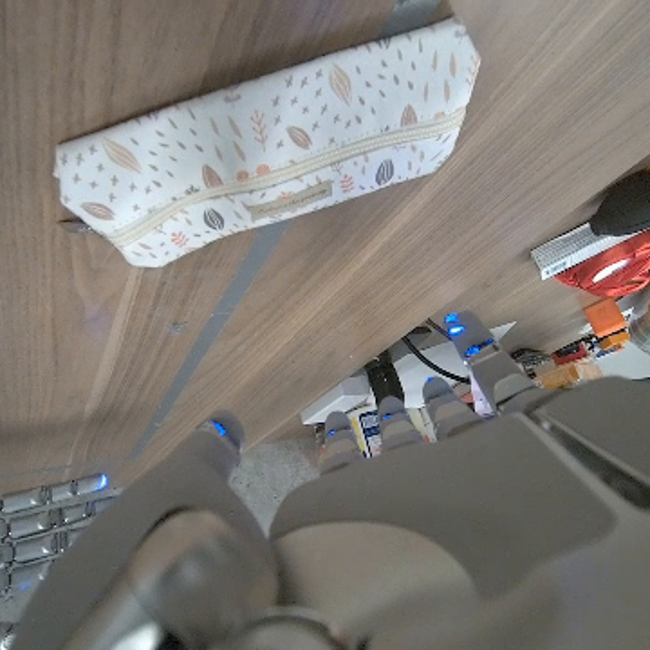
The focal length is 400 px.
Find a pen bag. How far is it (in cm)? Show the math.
Location: (268, 154)
Edge pixels: (78, 216), (473, 80)
Size in the image = √((473 - 78)² + (216 - 80)²) = 418 px
Real size ≈ 20.1 cm
Depth = focal length · real size / size in the image = 400 · 20.1 / 418 = 19.2 cm
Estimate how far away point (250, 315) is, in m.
0.368
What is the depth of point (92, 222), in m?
0.200
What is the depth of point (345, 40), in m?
0.179
